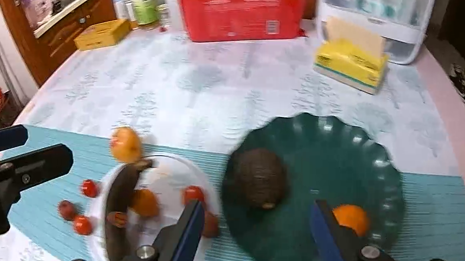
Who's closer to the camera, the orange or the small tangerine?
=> small tangerine
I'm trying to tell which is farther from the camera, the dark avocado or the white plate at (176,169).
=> white plate
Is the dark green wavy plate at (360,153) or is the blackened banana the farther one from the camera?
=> dark green wavy plate
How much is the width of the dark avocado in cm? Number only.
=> 5.9
